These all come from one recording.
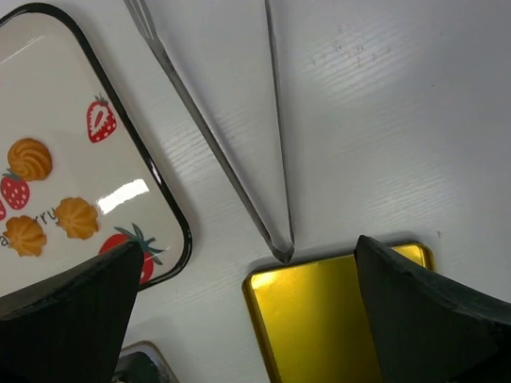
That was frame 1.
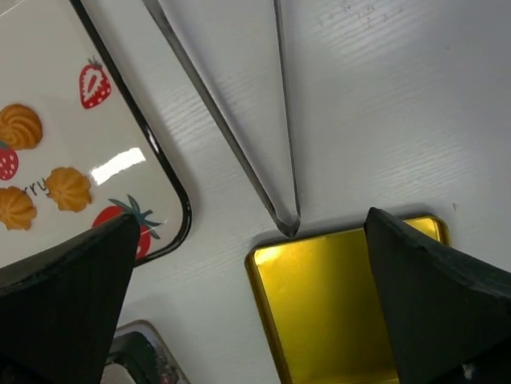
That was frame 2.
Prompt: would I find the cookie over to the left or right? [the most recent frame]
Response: left

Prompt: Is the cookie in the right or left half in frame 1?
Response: left

